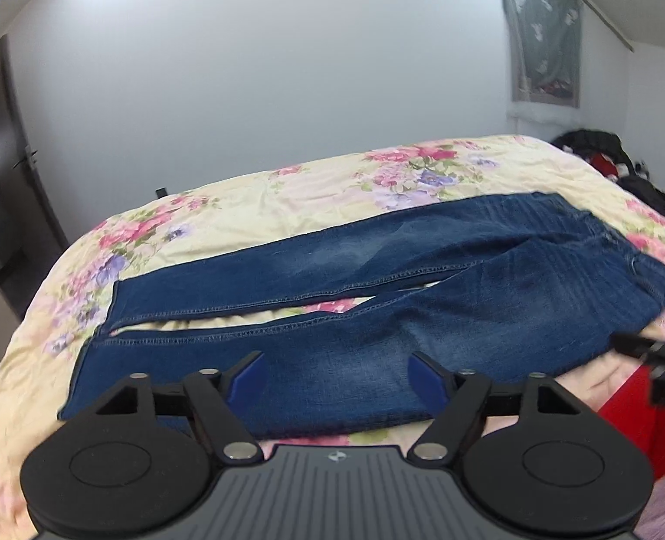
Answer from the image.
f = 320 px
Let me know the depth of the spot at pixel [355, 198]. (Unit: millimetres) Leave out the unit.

735

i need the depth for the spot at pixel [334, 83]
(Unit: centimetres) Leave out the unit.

177

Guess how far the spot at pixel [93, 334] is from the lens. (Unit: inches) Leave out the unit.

18

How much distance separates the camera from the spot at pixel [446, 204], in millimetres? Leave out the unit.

641

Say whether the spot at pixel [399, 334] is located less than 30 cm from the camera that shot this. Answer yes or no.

no

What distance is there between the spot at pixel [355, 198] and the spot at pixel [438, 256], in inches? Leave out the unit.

12

